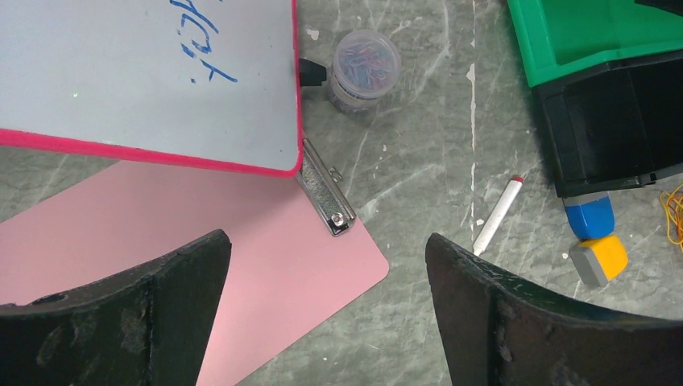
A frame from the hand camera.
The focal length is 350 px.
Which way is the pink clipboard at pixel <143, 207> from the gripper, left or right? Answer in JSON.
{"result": "left"}
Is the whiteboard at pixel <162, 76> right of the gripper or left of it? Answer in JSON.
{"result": "left"}
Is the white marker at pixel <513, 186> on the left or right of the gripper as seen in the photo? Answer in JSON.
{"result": "right"}
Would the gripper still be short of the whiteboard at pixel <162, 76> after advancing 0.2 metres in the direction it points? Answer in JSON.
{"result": false}
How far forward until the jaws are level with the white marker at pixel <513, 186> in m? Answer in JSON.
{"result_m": 0.163}
